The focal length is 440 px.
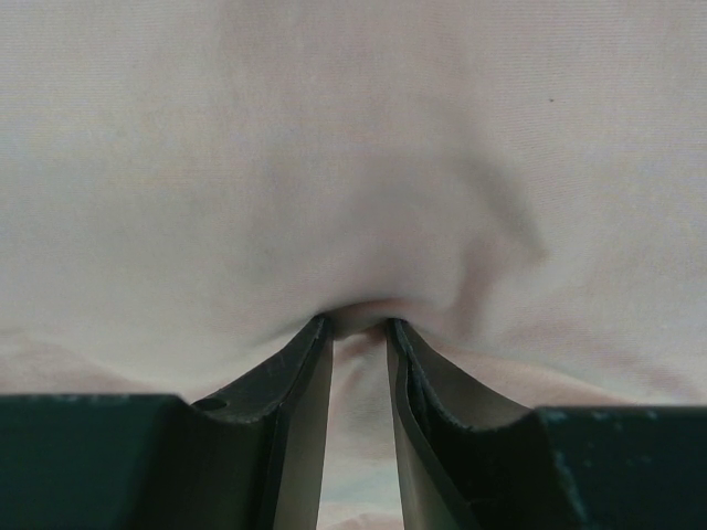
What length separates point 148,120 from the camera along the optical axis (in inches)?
4.60

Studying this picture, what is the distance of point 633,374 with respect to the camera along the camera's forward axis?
155 mm

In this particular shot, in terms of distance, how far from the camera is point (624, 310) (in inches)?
5.52

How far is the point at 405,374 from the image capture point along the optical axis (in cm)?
9.7

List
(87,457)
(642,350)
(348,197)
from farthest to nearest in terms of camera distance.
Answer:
(642,350) > (348,197) > (87,457)

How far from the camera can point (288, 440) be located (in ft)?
0.22

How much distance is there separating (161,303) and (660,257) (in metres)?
0.16

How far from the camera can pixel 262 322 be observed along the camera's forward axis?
0.15 metres

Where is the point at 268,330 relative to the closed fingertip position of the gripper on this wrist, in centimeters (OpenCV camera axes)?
(-3.2, 0.3, 0.4)

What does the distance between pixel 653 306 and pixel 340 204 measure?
10.5cm

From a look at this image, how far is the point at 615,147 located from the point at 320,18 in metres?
0.08

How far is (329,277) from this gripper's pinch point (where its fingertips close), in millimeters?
22

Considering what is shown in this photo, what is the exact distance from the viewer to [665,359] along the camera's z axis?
150mm

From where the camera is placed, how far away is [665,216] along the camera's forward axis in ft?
0.40

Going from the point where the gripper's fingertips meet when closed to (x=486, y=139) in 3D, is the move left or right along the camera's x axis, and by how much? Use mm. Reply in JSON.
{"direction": "right", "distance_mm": 34}

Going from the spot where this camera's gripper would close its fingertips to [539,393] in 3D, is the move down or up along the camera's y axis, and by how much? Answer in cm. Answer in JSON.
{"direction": "down", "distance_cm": 2.8}

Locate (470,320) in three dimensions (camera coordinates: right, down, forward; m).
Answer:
(0.036, 0.016, 0.145)

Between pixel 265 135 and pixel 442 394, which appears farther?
pixel 265 135

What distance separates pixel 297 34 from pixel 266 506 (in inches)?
3.92

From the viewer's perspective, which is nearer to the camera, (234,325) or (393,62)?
(393,62)

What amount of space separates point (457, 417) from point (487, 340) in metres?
0.09

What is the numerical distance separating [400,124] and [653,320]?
0.11 meters

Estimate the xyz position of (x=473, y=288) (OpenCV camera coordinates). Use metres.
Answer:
(0.035, 0.005, 0.138)

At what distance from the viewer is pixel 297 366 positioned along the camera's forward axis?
0.317ft

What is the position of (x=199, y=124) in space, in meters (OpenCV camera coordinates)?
(-0.044, -0.040, 0.116)

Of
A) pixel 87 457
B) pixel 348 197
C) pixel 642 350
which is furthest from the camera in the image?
pixel 642 350

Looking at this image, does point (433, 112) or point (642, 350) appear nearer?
point (433, 112)
